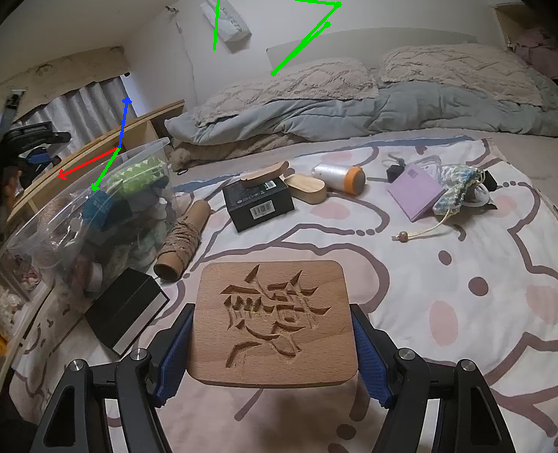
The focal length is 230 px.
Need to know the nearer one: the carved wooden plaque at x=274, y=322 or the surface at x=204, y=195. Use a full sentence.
Looking at the carved wooden plaque at x=274, y=322 and the surface at x=204, y=195, the camera sits closer to the carved wooden plaque at x=274, y=322.
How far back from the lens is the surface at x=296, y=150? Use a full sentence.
The surface at x=296, y=150 sits 68.7 cm from the camera.
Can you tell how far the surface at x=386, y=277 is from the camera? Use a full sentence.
The surface at x=386, y=277 has a depth from the camera of 21.5 cm.
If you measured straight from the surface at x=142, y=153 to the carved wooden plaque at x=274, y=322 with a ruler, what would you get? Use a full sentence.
From the surface at x=142, y=153 to the carved wooden plaque at x=274, y=322 it is 39.3 cm.
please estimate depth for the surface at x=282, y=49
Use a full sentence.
The camera's distance to the surface at x=282, y=49 comes out to 92.1 cm.
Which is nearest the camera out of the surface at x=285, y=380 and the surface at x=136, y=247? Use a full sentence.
From the camera's viewpoint, the closer of the surface at x=285, y=380 and the surface at x=136, y=247 is the surface at x=285, y=380.
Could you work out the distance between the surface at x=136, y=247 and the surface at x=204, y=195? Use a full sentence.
A string stretched from the surface at x=136, y=247 to the surface at x=204, y=195 would measure 20.7 cm.
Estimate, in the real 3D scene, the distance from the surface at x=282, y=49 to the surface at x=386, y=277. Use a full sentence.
The vector from the surface at x=282, y=49 to the surface at x=386, y=277 has a length of 117.3 cm.
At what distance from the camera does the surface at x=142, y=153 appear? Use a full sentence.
The depth of the surface at x=142, y=153 is 35.5 cm.
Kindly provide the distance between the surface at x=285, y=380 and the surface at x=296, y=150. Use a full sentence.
A string stretched from the surface at x=285, y=380 to the surface at x=296, y=150 would measure 67.7 cm.
